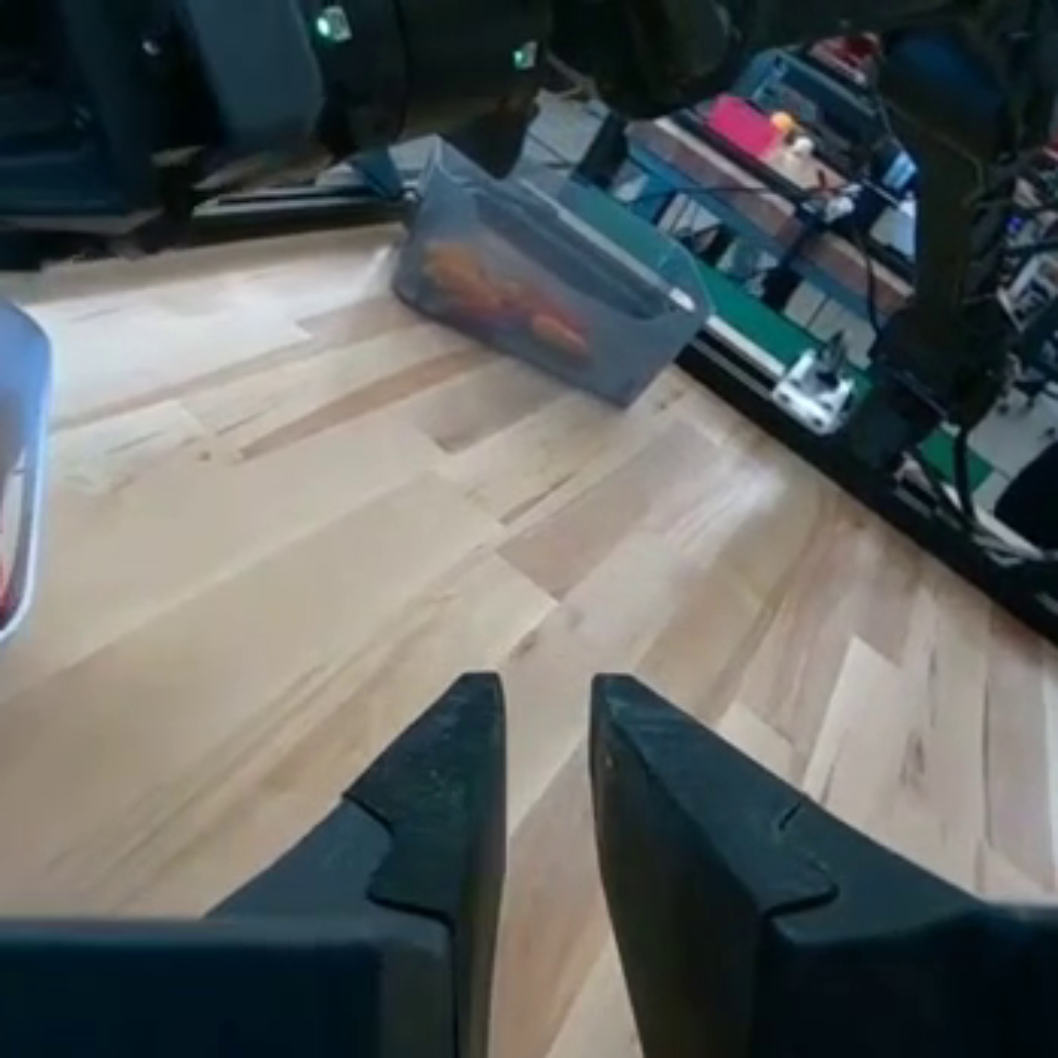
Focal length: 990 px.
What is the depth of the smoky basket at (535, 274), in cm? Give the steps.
True size ~ 18.7 cm
Opposite edges: (413, 207), (689, 340)
Size in the image = sqrt((689 - 413)**2 + (340 - 207)**2) = 306 px
Depth = focal length * true size / size in the image = 990 * 18.7 / 306 = 60.5 cm
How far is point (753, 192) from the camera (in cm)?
167.3
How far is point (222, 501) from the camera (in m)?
0.38
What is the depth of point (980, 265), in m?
0.55
